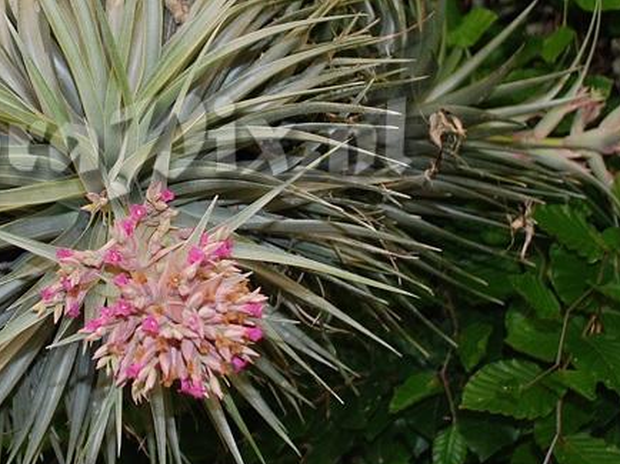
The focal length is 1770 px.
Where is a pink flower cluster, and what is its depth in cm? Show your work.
Position in the image: (160, 303)
Endpoints: (62, 250), (252, 361)
Size in pixels = √((252 - 62)² + (361 - 250)²) = 220 px
Actual size ≈ 11.2 cm
Distance = focal length · actual size / size in pixels = 1770 · 11.2 / 220 = 90.1 cm
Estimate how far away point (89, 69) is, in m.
1.017
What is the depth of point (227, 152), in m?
1.017
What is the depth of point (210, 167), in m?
0.987
